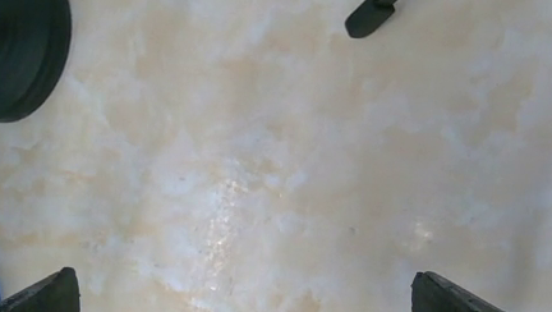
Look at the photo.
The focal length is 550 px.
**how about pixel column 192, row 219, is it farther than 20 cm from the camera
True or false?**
true

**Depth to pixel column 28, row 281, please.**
approximately 34.8 cm

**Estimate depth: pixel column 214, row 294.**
approximately 29.0 cm

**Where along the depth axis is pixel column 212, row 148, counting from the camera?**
approximately 30.0 cm

